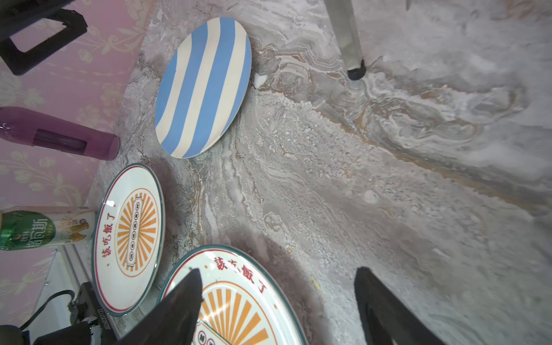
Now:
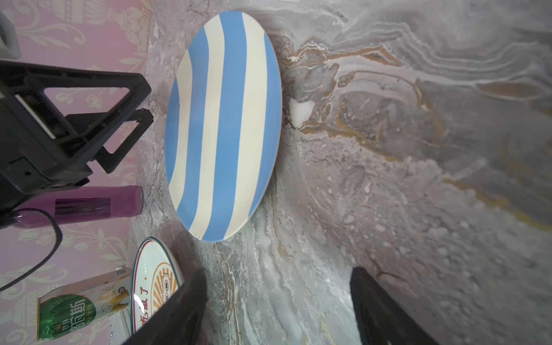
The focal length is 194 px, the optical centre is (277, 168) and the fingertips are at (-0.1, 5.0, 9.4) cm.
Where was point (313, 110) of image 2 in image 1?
[266, 79]
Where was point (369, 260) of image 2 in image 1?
[280, 148]
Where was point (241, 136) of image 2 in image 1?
[222, 92]
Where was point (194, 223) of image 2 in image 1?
[176, 149]
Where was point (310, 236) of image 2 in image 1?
[255, 144]
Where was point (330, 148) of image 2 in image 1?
[271, 98]
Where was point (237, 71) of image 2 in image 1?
[226, 54]
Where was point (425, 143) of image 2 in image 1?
[308, 94]
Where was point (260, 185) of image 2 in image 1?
[231, 117]
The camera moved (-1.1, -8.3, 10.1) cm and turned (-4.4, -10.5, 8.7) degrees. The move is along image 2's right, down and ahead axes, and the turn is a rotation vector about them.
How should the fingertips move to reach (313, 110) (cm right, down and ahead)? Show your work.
Same point in image 1: (266, 79)
Lens distortion: small, but non-square pixels can throw off triangulation
Estimated depth ~ 12.5 cm
Right of the camera ~ 2.3 cm
Down from the camera ~ -3.5 cm
From the fingertips = (right, down, depth) - fingertips = (2.3, -3.5, 12.5) - (-0.1, 5.0, 9.4) = (2.4, -8.5, 3.1) cm
Between the fingers? no
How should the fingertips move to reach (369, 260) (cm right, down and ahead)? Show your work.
Same point in image 1: (280, 148)
Lens distortion: small
Without the rotation = (280, 148) rotated by (4.4, 10.5, -8.7) degrees = (312, 129)
Disparity in y = 129 - 260 = -131 px
Pixels from centre = 129 - 168 = -39 px
Depth = (focal length * move down - pixels from centre * move ahead) / disparity = (194 * (-8.3) - (-39) * 10.1) / (-131) = (-1610.2 - (-393.9)) / (-131) = -1216.3 / (-131) = 9.3 cm
Right of the camera ~ 4.4 cm
Down from the camera ~ 4.2 cm
From the fingertips = (right, down, depth) - fingertips = (4.4, 4.2, 9.3) - (-0.1, 5.0, 9.4) = (4.5, -0.8, -0.1) cm
Between the fingers? maybe
